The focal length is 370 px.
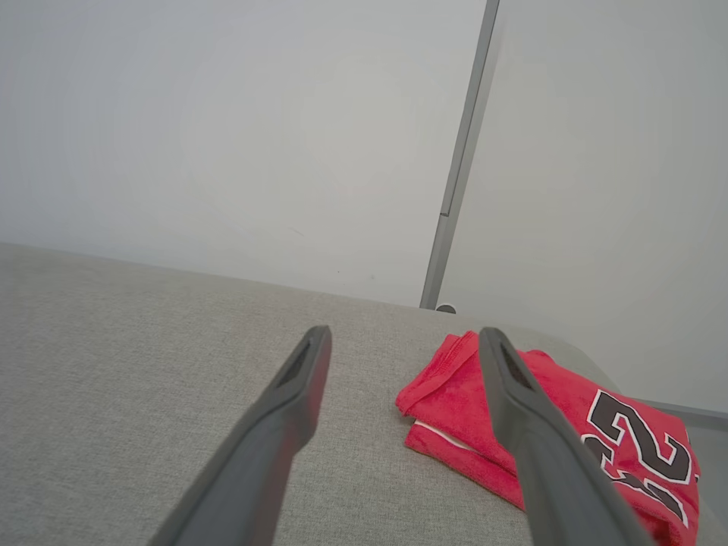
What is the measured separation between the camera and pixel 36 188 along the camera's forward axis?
0.636 metres

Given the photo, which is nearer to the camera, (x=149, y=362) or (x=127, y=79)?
(x=149, y=362)

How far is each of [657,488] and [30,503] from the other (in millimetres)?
407

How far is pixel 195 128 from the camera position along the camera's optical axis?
59.6cm

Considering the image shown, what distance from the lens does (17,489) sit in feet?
0.728

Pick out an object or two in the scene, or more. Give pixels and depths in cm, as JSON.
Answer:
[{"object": "garment", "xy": [447, 402], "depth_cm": 28.7}]

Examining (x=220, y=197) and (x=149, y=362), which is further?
(x=220, y=197)

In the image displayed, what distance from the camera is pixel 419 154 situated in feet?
1.971

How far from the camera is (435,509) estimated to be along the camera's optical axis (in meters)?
0.236

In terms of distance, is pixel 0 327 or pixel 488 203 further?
pixel 488 203

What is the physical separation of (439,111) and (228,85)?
1.045 feet

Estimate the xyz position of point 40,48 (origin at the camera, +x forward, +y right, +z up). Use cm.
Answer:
(55.2, -46.5, 32.3)

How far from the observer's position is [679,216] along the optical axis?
634mm

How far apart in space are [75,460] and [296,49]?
0.540 m

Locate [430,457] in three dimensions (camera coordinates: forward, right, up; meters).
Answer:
(0.271, 0.049, -0.136)

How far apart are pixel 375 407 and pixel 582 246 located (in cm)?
56.8

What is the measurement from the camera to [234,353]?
1.133ft

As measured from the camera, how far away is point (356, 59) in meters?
0.547
